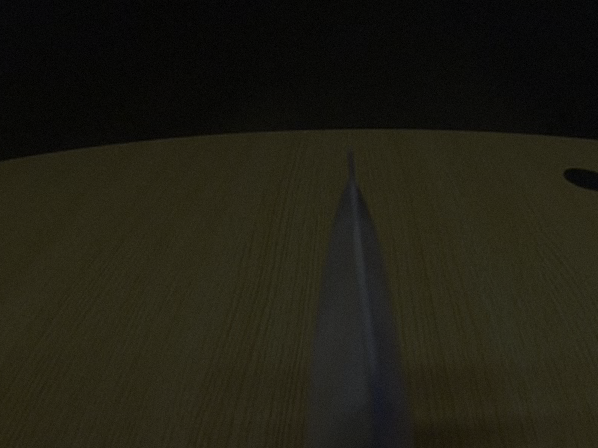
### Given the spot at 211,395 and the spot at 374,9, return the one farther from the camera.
the spot at 374,9

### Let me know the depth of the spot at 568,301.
about 27.7cm

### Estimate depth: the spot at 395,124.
about 54.7cm

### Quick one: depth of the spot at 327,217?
about 39.1cm

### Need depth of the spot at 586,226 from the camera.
about 35.3cm

